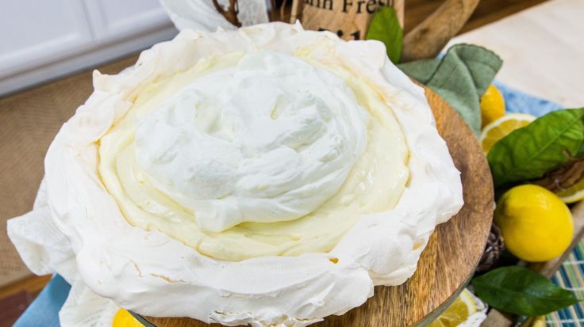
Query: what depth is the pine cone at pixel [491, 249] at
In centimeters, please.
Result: Roughly 69.7 cm.
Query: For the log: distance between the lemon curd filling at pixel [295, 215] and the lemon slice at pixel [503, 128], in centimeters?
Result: It comes to 29.5 cm.
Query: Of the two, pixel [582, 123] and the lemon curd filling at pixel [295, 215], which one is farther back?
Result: pixel [582, 123]
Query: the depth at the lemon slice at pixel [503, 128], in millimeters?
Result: It's roughly 796 mm from the lens.
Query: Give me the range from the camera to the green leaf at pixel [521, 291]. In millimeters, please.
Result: About 694 mm from the camera.
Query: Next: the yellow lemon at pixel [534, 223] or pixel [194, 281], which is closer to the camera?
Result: Closer: pixel [194, 281]
